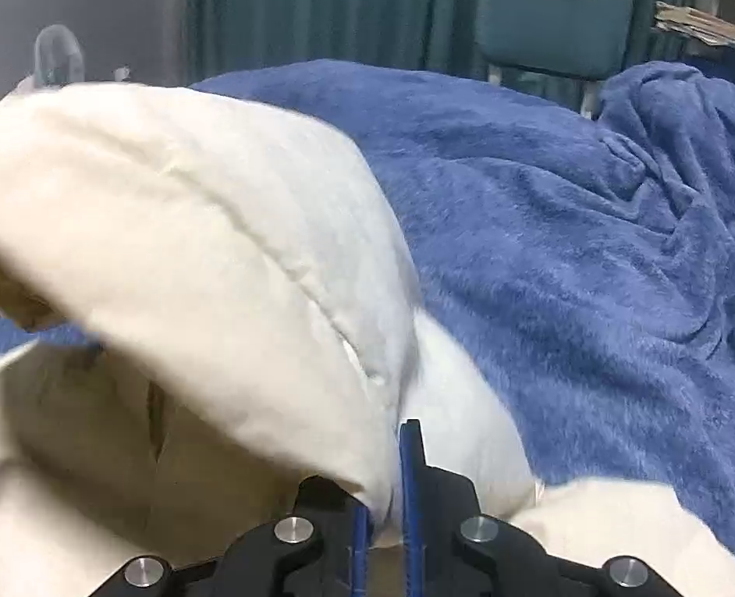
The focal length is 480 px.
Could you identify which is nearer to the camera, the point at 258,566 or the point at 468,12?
the point at 258,566

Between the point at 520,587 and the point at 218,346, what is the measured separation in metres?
0.067

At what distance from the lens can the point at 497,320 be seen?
34.9cm

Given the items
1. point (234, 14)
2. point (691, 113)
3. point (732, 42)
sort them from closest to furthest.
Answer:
point (691, 113), point (732, 42), point (234, 14)

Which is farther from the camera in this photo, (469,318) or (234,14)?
(234,14)

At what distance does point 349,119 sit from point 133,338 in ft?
1.826

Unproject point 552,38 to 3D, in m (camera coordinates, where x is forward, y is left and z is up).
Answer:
(0.969, -0.433, 0.626)

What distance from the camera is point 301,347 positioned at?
0.097m

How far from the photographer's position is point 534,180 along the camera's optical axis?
0.488m

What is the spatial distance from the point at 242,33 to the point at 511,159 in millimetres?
1877

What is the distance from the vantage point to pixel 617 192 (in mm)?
522

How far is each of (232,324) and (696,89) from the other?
68.2cm

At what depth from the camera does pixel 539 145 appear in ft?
1.748

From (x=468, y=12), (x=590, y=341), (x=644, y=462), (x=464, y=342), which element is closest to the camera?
(x=644, y=462)

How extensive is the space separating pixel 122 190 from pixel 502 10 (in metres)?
1.137

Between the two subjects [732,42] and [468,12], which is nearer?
[732,42]

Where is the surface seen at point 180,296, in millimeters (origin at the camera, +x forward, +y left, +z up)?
(89, 36, 1)

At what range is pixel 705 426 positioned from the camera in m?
0.255

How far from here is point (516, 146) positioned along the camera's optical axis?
533 millimetres

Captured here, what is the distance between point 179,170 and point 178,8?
2.369 metres

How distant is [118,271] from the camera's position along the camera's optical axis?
8.5cm

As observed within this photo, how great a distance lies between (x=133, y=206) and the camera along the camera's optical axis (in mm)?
91

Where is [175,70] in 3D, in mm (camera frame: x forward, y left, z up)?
(2060, 951, 1129)
